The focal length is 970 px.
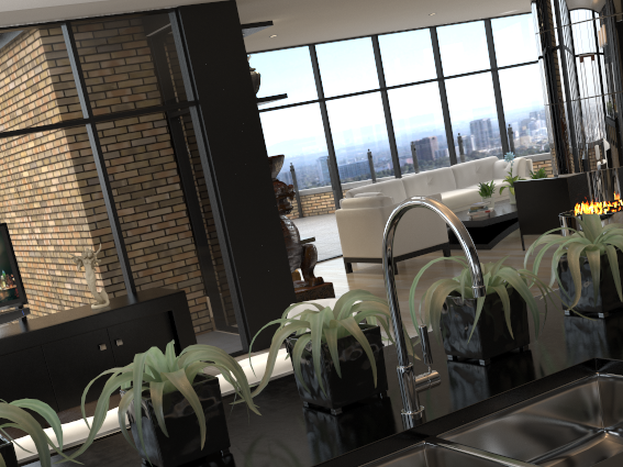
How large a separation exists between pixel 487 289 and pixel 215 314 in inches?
233

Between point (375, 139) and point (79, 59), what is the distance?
6.59 m

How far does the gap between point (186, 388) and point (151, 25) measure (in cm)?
632

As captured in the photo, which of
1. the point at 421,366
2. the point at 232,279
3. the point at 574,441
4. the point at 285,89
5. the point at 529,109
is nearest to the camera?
the point at 574,441

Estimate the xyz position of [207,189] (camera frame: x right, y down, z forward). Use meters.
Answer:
(-0.83, -0.34, 7.91)

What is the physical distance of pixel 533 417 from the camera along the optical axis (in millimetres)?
1906

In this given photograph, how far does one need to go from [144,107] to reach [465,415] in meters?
6.19

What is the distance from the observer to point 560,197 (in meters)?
9.90

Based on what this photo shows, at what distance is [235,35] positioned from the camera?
26.1ft

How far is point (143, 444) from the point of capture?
5.62 feet

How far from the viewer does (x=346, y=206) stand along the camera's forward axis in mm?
11239

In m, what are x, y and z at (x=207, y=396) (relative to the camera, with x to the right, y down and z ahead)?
(-0.20, 0.31, 1.81)

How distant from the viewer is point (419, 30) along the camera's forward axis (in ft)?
45.4

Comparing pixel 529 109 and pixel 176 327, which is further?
pixel 529 109

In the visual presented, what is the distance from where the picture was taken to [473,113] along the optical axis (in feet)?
46.9

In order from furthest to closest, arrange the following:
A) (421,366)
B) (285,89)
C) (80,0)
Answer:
(285,89) → (80,0) → (421,366)

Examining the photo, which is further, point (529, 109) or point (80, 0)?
point (529, 109)

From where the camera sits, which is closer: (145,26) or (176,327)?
(176,327)

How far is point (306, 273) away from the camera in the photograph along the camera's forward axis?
8.98m

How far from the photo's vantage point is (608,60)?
316 inches

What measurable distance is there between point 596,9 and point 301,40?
4.90m

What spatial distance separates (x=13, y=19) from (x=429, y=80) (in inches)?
310

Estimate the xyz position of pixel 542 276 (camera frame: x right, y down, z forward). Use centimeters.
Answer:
(211, 39, 885)
